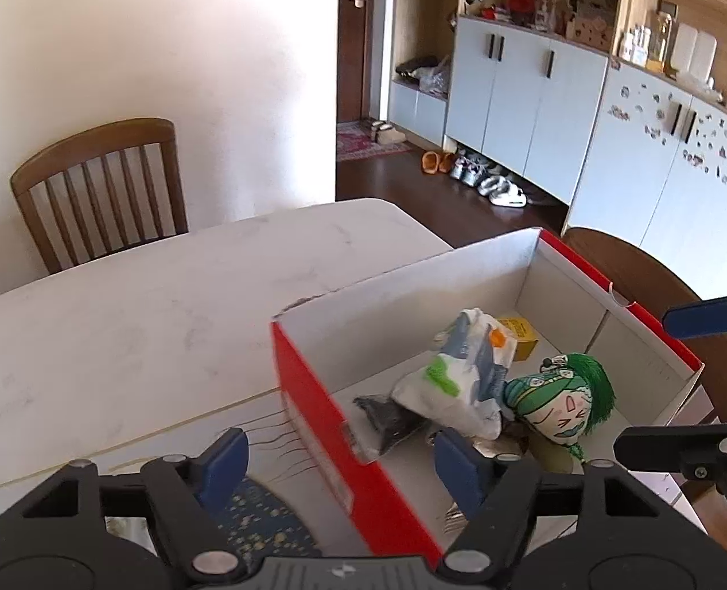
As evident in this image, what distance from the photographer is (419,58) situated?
2831 millimetres

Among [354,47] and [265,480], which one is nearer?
[265,480]

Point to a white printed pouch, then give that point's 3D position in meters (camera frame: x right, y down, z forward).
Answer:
(455, 375), at (0.063, 0.054, 0.285)

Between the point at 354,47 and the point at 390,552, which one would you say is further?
the point at 354,47

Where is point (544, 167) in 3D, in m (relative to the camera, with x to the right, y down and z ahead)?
(0.945, -0.682, 2.041)

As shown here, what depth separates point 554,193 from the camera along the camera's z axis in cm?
204.5

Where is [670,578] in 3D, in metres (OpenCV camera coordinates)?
(0.047, 0.041, 0.041)

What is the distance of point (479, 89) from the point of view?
2.215 metres

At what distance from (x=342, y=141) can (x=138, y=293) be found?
265.1cm

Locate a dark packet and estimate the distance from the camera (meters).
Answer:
(387, 418), 0.324 meters

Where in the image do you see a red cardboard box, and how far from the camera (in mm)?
[312,410], 270 mm

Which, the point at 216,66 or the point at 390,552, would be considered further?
the point at 216,66

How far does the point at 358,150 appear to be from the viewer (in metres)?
2.762

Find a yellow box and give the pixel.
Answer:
(518, 335)

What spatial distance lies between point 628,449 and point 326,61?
4.317 ft

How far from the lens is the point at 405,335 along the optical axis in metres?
0.383

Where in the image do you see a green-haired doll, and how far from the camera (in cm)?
[559, 404], 29.4 cm

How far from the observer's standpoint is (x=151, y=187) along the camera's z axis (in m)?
1.044

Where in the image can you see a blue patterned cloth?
(260, 519)

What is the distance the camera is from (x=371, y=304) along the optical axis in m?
0.334

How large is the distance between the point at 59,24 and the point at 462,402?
3.891ft

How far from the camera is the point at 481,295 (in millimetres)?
415

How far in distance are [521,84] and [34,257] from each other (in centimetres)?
227.0
